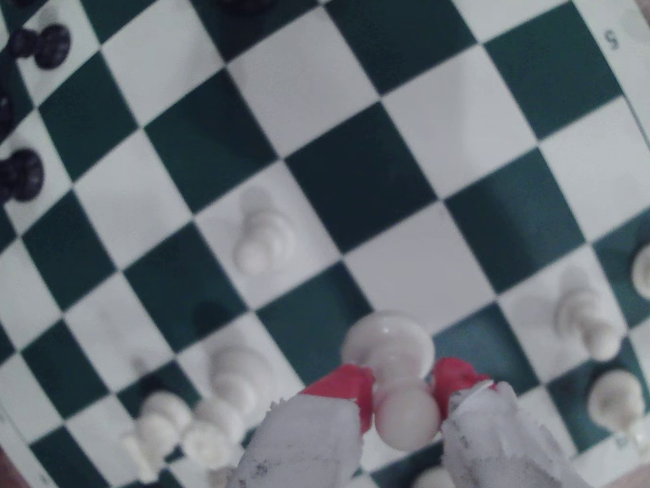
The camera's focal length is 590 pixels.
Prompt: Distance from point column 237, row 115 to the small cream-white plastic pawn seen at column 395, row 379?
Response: Roughly 4.5 in

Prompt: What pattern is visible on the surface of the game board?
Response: The board bears a checkered pattern of alternating dark green and white squares.

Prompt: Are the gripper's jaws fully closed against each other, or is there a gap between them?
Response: There is a gap between them.

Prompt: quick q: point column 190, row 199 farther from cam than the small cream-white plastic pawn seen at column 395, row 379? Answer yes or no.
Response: Yes

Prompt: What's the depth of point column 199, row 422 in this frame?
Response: Roughly 6.2 in

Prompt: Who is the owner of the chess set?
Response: The photo cannot show this.

